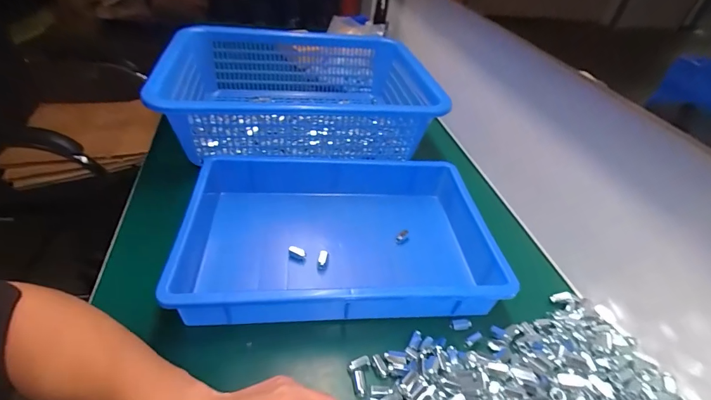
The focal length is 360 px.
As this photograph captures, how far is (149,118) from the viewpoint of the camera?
1.110 m

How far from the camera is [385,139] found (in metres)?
0.595

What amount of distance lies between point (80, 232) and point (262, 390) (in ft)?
3.238

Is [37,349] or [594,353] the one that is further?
[594,353]

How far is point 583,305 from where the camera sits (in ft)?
1.442

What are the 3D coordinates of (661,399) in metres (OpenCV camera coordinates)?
(0.280, 0.183, 0.333)

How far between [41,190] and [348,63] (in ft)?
2.951

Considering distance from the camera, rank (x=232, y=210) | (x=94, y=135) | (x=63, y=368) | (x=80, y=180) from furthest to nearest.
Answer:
1. (x=94, y=135)
2. (x=80, y=180)
3. (x=232, y=210)
4. (x=63, y=368)

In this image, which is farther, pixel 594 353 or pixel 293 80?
pixel 293 80

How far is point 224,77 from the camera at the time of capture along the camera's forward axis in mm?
763

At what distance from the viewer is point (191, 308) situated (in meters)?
0.340

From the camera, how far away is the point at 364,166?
53.4 cm

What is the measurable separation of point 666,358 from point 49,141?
1145 millimetres

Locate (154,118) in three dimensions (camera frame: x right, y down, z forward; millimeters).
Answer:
(-606, -248, 1098)

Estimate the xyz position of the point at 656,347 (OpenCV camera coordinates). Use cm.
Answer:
(31.7, 15.6, 38.2)

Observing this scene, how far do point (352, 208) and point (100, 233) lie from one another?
2.776 ft

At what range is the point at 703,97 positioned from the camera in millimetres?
1709

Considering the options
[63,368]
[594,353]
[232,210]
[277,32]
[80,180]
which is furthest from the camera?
[80,180]

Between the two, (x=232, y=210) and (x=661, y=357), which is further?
(x=232, y=210)

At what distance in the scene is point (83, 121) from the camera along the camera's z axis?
1.184 meters

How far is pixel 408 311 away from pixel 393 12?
878 mm

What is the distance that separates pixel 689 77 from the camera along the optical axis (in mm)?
1762

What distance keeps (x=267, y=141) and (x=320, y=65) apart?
0.299m
